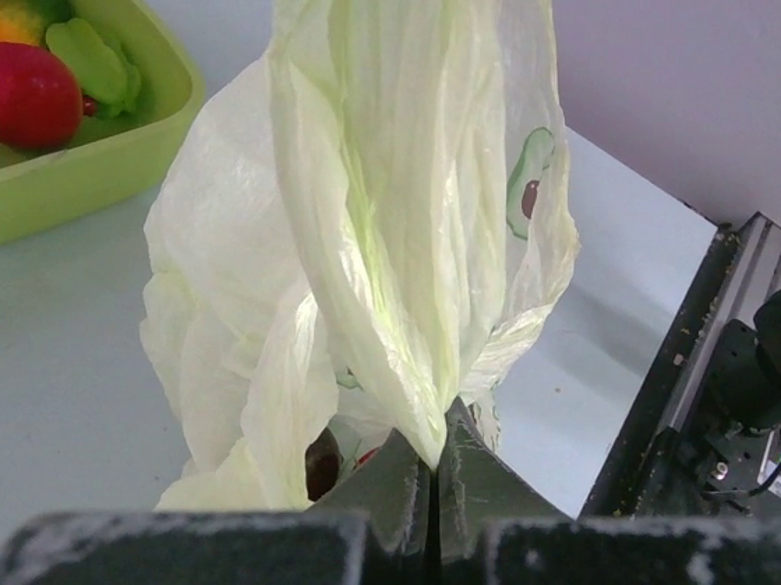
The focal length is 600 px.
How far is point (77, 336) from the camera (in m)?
0.395
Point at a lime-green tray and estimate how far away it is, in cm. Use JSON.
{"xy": [7, 194], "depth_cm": 36.7}
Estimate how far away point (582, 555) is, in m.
0.033
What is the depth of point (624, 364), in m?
0.534
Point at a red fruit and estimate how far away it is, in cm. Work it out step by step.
Pixel: (20, 94)
Edge pixels: (20, 45), (20, 148)
Size in the image = 148 - 45 = 103 px
Physical size ≈ 7.1 cm
Distance = focal length * physical size / size in the image = 600 * 7.1 / 103 = 41.4 cm
